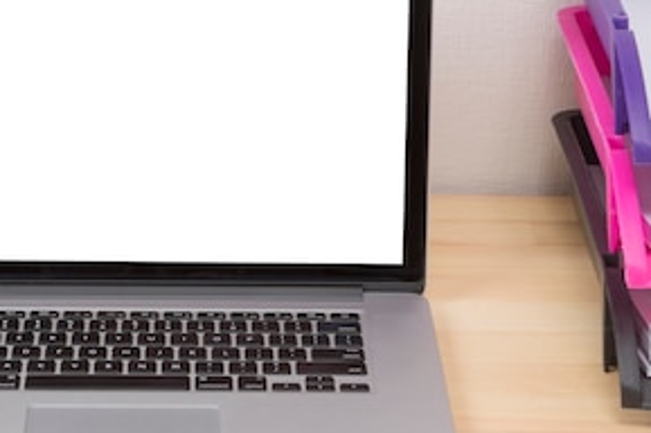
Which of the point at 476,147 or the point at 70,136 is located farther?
the point at 476,147

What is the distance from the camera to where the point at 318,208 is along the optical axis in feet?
3.58

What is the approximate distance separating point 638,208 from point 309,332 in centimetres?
22

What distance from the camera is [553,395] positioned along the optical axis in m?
1.02

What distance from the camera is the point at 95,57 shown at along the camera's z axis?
1.07m

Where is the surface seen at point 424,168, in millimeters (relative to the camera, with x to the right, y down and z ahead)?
(66, -32, 1088)

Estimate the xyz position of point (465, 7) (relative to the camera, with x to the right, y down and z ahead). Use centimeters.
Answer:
(10, -16, 122)

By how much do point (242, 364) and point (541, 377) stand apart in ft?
0.62

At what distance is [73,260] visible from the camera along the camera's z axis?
42.5 inches

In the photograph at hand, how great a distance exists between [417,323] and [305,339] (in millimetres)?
78

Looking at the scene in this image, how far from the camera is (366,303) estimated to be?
109 cm

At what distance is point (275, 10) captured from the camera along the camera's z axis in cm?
107

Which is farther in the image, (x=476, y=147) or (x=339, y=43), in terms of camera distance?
(x=476, y=147)

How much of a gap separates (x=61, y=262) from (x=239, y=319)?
13 cm

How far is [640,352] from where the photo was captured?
3.30 feet

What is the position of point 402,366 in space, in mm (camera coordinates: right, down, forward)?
(47, 93, 1018)

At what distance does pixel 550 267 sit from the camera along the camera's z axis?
118cm

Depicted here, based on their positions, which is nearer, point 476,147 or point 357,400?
point 357,400

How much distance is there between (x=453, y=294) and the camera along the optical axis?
1136mm

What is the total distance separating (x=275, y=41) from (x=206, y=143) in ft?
0.27

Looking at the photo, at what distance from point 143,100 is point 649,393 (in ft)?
1.23
